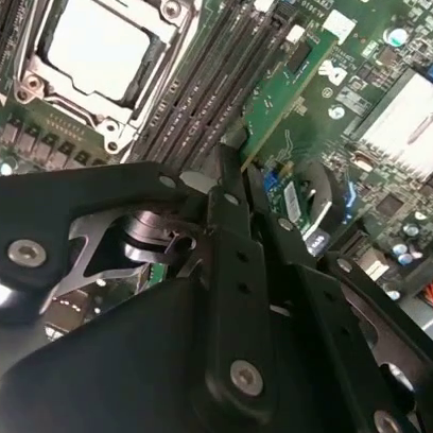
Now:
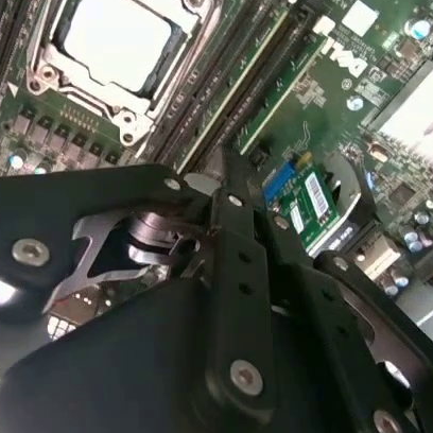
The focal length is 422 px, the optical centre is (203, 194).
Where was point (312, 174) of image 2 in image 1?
[290, 183]
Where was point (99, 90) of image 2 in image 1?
[82, 100]
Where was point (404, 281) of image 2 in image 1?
[396, 295]
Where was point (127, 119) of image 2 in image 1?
[111, 128]
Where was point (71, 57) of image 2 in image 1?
[55, 68]
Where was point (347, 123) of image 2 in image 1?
[330, 132]
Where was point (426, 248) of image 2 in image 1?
[415, 261]
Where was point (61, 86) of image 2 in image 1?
[46, 95]
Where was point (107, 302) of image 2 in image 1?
[96, 310]
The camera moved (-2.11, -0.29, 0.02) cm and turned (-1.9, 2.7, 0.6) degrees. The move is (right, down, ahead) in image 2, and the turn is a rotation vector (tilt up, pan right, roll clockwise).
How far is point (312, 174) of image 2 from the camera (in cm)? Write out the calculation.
Same point in image 1: (290, 183)
Lens distortion: small
Without the rotation = (290, 183) rotated by (1.9, -2.7, -0.6) degrees = (269, 168)
Shift in x = 269 - 312 = -43 px
Pixels from centre = 269 - 203 = 66 px
Depth = (focal length * move right - pixels from centre * move ahead) / shift = (422 * (-2.11) - 66 * 0.02) / (-43) = (-890.42 - 1.32) / (-43) = -891.74 / (-43) = 20.7 cm
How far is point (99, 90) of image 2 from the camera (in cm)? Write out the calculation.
Same point in image 1: (82, 100)
Lens distortion: small
Without the rotation = (82, 100) rotated by (1.9, -2.7, -0.6) degrees = (58, 85)
Shift in x = 58 - 99 = -41 px
Pixels from centre = 58 - 203 = -145 px
Depth = (focal length * move right - pixels from centre * move ahead) / shift = (422 * (-2.11) - (-145) * 0.02) / (-41) = (-890.42 - (-2.9)) / (-41) = -887.52 / (-41) = 21.6 cm
